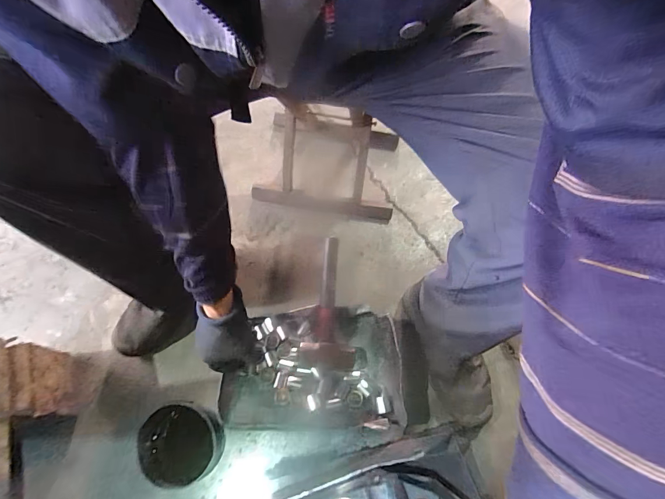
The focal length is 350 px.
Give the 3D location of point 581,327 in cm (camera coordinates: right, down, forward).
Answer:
(11.8, 3.7, 16.7)

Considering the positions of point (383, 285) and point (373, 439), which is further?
point (383, 285)

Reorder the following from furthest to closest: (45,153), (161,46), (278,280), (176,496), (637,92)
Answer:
(278,280)
(176,496)
(45,153)
(161,46)
(637,92)

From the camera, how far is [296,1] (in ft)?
0.658

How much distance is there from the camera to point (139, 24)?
22.1cm

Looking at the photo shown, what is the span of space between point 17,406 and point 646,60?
72.5 centimetres

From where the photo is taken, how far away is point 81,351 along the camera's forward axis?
2.152ft

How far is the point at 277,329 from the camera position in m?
0.668

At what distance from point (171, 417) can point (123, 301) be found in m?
0.259

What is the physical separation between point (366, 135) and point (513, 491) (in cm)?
65.3

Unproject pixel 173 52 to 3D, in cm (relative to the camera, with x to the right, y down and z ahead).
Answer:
(-10.8, -13.5, 24.3)

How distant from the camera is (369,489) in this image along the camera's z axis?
1.041ft

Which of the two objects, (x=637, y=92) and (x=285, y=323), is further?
(x=285, y=323)

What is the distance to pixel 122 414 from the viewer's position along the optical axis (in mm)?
618

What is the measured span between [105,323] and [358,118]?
0.639 m

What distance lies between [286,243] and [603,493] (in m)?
0.660

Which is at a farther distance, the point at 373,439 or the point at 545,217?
the point at 373,439

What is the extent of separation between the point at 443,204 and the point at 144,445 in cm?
75.9

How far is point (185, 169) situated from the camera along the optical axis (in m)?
0.360

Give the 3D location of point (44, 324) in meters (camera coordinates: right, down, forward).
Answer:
(-0.540, 0.142, 0.665)

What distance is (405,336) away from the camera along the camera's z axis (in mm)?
697

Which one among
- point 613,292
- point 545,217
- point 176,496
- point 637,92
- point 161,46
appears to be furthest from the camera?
point 176,496

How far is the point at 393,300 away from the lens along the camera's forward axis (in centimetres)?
73.2
